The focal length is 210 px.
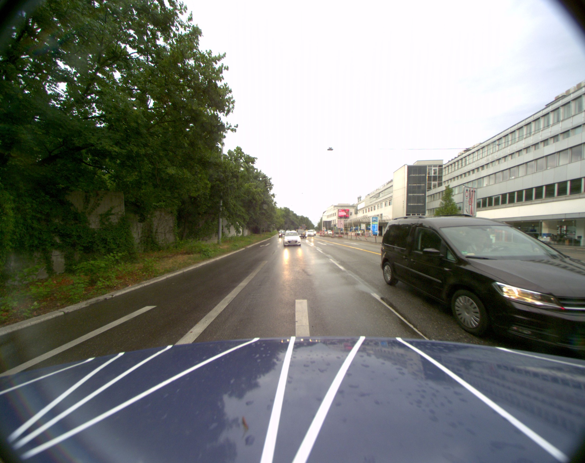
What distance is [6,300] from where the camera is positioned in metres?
4.95

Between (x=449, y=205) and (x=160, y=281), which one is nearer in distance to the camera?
(x=160, y=281)

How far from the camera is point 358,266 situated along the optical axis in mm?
9025

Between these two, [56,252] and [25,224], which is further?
[56,252]

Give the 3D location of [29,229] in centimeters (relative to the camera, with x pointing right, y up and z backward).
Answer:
(-818, 13, -637)

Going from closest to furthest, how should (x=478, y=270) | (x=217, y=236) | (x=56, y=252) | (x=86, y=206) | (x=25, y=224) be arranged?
(x=478, y=270)
(x=25, y=224)
(x=56, y=252)
(x=86, y=206)
(x=217, y=236)

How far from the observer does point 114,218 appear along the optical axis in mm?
8652

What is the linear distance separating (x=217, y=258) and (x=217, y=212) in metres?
6.62

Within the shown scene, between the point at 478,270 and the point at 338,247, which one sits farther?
the point at 338,247

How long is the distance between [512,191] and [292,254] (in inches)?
1372

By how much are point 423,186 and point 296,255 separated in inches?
2118

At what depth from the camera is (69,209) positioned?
7.53 meters

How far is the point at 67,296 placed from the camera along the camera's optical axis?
488 cm

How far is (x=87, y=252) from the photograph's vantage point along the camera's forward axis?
7911 mm

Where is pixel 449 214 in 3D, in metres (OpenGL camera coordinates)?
(28.79, 3.46, -37.96)

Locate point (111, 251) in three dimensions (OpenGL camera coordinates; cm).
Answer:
(-727, -68, -822)

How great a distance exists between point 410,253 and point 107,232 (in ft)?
35.7

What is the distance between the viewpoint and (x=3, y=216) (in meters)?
4.49

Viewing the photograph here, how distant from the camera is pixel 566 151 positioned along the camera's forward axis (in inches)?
911

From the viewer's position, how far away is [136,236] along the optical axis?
470 inches

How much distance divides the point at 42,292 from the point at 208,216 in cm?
1377

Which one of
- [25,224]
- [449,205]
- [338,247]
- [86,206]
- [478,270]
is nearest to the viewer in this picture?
[478,270]

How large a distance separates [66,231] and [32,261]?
1.23m
